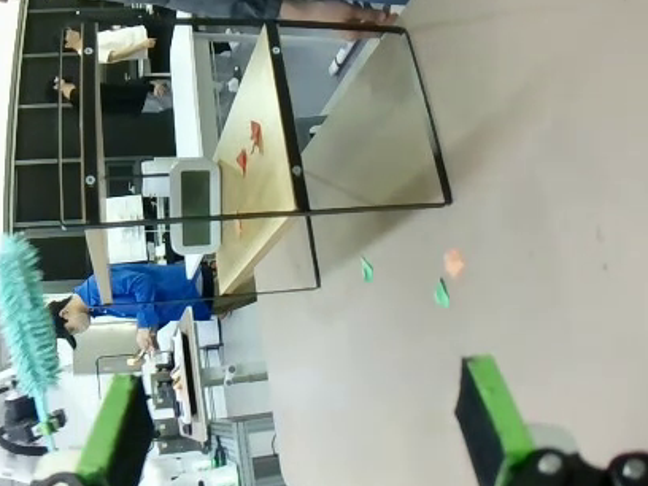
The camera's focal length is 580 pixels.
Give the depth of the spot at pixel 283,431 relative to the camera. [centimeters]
approx. 116.0cm
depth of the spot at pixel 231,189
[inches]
approx. 28.6in
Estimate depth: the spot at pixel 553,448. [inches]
approx. 4.0in
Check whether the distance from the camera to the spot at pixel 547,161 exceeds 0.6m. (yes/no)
no
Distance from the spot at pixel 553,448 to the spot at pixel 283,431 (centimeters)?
approx. 112.4cm
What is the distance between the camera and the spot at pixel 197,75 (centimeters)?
approx. 206.0cm
